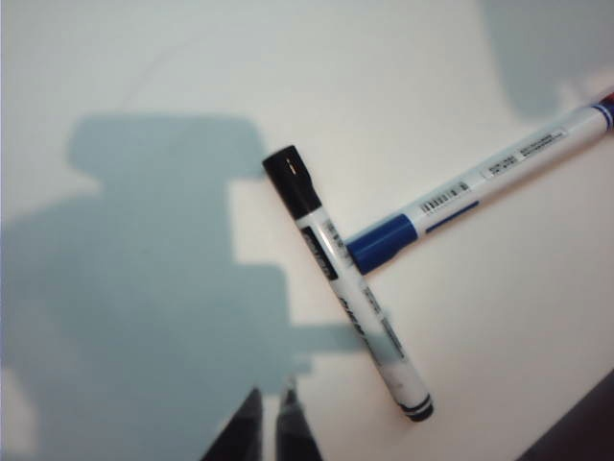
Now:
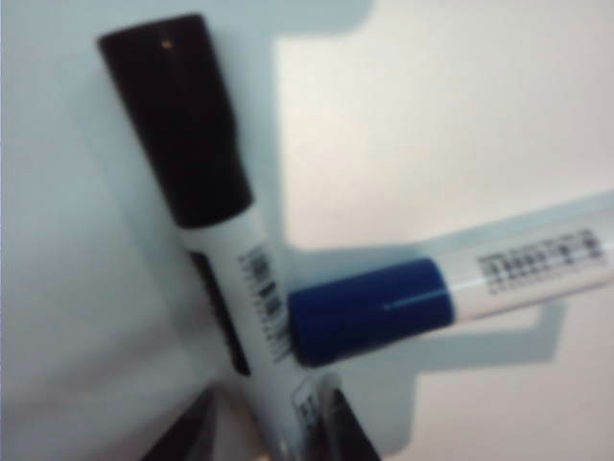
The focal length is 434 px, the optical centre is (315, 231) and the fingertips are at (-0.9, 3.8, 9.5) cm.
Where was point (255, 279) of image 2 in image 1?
[330, 232]
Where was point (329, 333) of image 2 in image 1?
[366, 252]
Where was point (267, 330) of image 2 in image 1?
[340, 254]
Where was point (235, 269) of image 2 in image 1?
[321, 229]
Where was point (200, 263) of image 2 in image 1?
[307, 232]
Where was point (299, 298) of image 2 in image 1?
[350, 245]
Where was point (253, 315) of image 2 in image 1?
[333, 248]
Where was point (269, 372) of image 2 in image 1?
[345, 273]
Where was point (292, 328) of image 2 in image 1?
[351, 254]
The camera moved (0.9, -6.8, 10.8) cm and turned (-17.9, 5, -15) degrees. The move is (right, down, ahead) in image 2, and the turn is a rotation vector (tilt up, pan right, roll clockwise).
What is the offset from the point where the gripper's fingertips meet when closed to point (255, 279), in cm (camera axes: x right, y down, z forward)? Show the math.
Match in image 1: (330, 232)
Lens distortion: small
Without the rotation = (330, 232) rotated by (17.9, -5, 15) degrees = (310, 92)
Parallax in y = 92 - 279 = -187 px
Pixels from centre = 92 - 231 = -139 px
Depth = (focal length · move down - pixels from centre · move ahead) / parallax = (434 · (-6.8) - (-139) · 10.8) / (-187) = (-2951.2 - (-1501.2)) / (-187) = -1450 / (-187) = 7.8 cm
Right of the camera = (x - centre x) · depth / focal length = (255 - 315) · 7.8 / 434 = -1.1 cm
Down from the camera = (y - centre y) · depth / focal length = (279 - 231) · 7.8 / 434 = 0.9 cm
Offset = (right, down, depth) - fingertips = (-1.1, 0.9, 7.8) - (-0.9, 3.8, 9.5) = (-0.2, -2.9, -1.7) cm
Would closing now pinch that exact spot? no
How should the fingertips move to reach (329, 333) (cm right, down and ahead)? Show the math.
Match in image 1: (366, 252)
Lens distortion: small
Without the rotation = (366, 252) rotated by (17.9, -5, 15) degrees = (340, 124)
Parallax in y = 124 - 333 = -209 px
Pixels from centre = 124 - 231 = -107 px
Depth = (focal length · move down - pixels from centre · move ahead) / parallax = (434 · (-6.8) - (-107) · 10.8) / (-209) = (-2951.2 - (-1155.6)) / (-209) = -1795.6 / (-209) = 8.6 cm
Right of the camera = (x - centre x) · depth / focal length = (329 - 315) · 8.6 / 434 = 0.3 cm
Down from the camera = (y - centre y) · depth / focal length = (333 - 231) · 8.6 / 434 = 2.0 cm
Offset = (right, down, depth) - fingertips = (0.3, 2.0, 8.6) - (-0.9, 3.8, 9.5) = (1.2, -1.8, -0.9) cm
Would closing now pinch that exact spot? no
